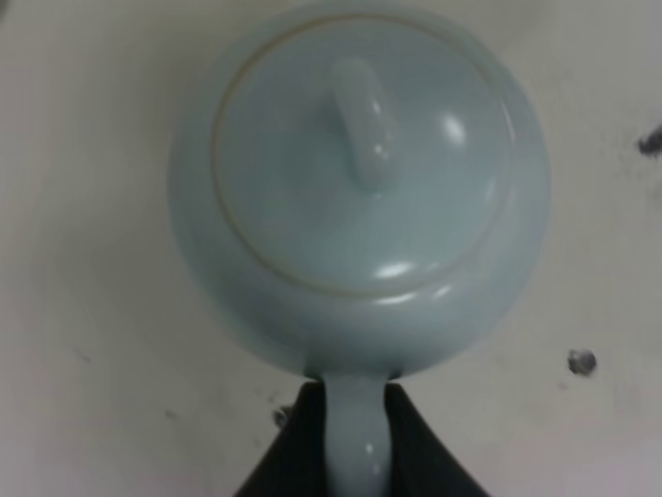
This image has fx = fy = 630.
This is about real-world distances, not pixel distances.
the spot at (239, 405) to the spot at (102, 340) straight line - 0.065 metres
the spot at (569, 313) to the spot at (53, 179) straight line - 0.216 metres
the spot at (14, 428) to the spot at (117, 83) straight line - 0.151 metres
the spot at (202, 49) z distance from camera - 0.263 metres
